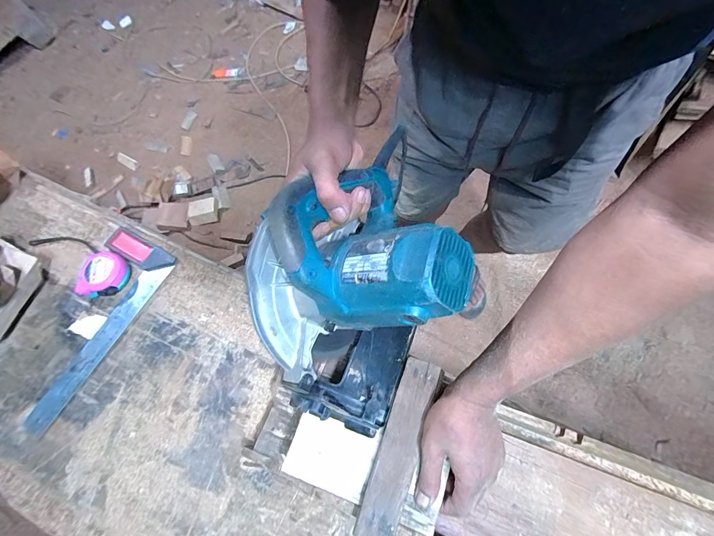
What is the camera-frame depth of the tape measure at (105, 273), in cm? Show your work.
Edge pixels: (79, 273), (131, 273)
True size across the view ≈ 8.0 cm
Apparent size = 131 - 79 = 52 px
Focal length ≈ 360 px
Distance from the camera = focal length * true size / apparent size = 360 * 8.0 / 52 = 55.4 cm
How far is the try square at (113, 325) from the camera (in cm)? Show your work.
Edge pixels: (159, 246), (23, 426)
True size across the view ≈ 34.4 cm
Apparent size = sqrt((159 - 23)^2 + (426 - 246)^2) = 226 px
Distance from the camera = focal length * true size / apparent size = 360 * 34.4 / 226 = 54.8 cm
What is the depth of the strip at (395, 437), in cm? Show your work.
Edge pixels: (429, 363), (373, 535)
True size across the view ≈ 20.3 cm
Apparent size = sqrt((429 - 373)^2 + (535 - 363)^2) = 181 px
Distance from the camera = focal length * true size / apparent size = 360 * 20.3 / 181 = 40.4 cm
